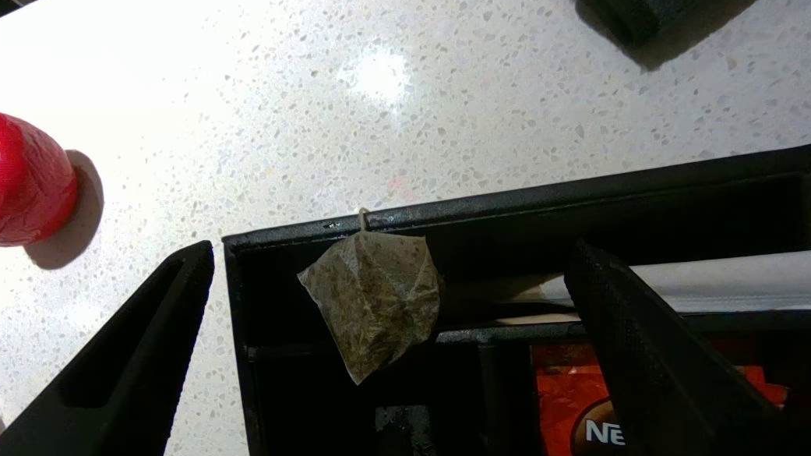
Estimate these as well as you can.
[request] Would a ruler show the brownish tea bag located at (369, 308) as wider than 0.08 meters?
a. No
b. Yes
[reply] a.
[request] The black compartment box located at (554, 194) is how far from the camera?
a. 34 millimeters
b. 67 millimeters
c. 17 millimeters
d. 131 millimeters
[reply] d.
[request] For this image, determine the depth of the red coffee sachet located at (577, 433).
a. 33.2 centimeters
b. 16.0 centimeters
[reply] b.
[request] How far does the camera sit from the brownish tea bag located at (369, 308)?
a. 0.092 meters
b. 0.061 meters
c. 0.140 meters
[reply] c.
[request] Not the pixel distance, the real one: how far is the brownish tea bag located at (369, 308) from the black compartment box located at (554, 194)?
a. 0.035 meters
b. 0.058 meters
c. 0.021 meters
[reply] b.
